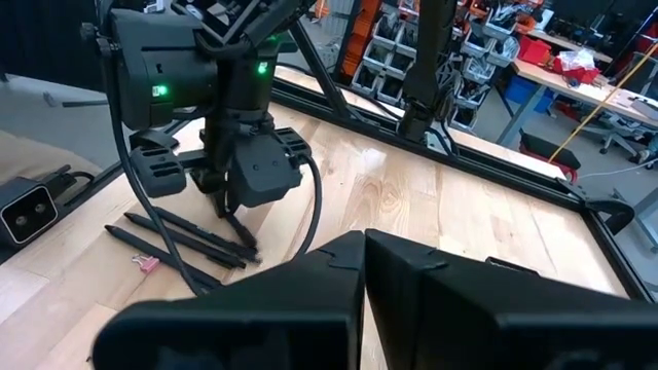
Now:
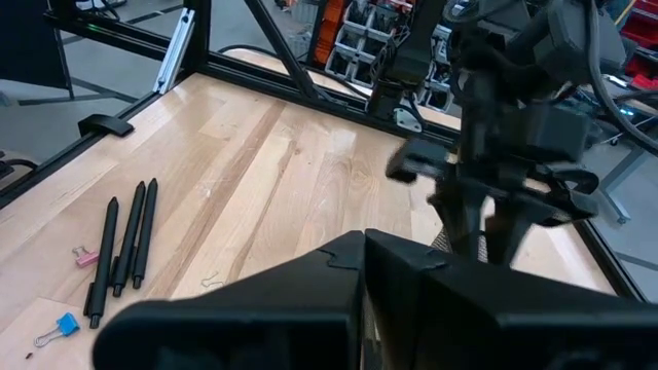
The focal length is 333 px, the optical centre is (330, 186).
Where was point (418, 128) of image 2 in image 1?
[448, 151]
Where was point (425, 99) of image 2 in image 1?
[451, 115]
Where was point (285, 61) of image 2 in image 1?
[321, 81]
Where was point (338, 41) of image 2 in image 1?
[366, 55]
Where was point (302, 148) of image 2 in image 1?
[335, 168]
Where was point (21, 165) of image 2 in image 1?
[81, 177]
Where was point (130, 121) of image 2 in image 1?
[175, 136]
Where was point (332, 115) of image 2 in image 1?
[364, 135]
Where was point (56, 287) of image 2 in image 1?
[110, 295]
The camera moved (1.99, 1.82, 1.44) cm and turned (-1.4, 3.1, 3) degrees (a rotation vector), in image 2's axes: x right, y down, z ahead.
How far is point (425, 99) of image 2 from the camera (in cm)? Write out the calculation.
Same point in image 1: (451, 115)
Lens distortion: small
Without the rotation = (451, 115) rotated by (1.4, -3.1, -3) degrees = (428, 102)
Shift in x = 428 − 425 = 3 px, too small to triangulate
Depth by eye ≈ 209.1 cm
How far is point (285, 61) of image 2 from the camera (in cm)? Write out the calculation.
Same point in image 1: (321, 81)
Lens distortion: small
Without the rotation = (321, 81) rotated by (1.4, -3.1, -3) degrees = (297, 73)
Shift in x = 297 − 285 = 12 px
Pixels from centre = 297 − 330 = -33 px
Depth = (focal length × move right − pixels from centre × move ahead) / shift = (333 × 1.99 − (-33) × 1.44) / 12 = (662.67 − (-47.52)) / 12 = 710.19 / 12 = 59.2 cm
